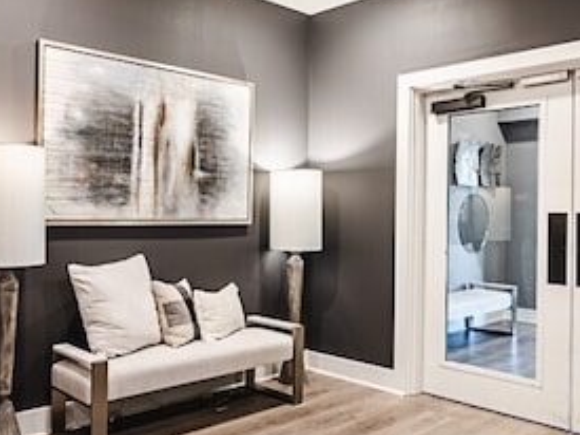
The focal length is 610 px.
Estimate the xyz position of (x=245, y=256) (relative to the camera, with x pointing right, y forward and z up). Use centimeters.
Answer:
(-35, 452, -29)

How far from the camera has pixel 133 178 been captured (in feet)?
12.2

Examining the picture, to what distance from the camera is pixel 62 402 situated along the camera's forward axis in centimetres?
326

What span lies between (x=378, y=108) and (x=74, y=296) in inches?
99.9

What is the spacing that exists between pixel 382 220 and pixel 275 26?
1710 millimetres

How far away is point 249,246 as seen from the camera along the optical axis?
455 cm

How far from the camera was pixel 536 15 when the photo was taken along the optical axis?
3.87 m

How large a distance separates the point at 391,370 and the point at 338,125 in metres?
1.86

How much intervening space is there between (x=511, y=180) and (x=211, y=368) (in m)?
2.28

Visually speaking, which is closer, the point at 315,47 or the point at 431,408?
the point at 431,408

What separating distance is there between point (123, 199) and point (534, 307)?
264 cm

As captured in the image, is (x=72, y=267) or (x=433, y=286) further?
(x=433, y=286)

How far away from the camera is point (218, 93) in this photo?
4.26 metres

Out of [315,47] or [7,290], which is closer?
[7,290]

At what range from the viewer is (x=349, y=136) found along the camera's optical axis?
4.75 metres

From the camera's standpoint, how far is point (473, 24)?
13.5 ft

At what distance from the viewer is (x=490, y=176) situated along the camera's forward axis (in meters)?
4.28

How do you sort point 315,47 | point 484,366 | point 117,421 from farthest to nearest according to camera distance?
point 315,47 → point 484,366 → point 117,421

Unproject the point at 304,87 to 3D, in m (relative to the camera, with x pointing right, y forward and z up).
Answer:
(0.09, 5.00, 1.05)

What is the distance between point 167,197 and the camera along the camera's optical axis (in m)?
3.92

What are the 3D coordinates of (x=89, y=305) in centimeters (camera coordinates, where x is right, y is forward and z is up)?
(-112, 327, -49)

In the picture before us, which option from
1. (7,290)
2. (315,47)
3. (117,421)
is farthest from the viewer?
(315,47)

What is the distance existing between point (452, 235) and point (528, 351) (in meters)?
0.89
